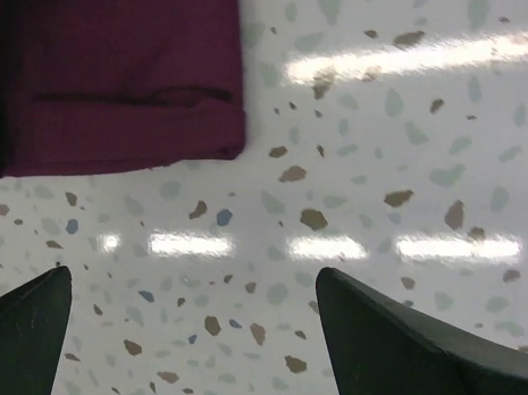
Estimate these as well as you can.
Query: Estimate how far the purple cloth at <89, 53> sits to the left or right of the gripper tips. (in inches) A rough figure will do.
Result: left 3
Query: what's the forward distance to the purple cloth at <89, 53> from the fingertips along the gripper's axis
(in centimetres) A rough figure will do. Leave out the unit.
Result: 24
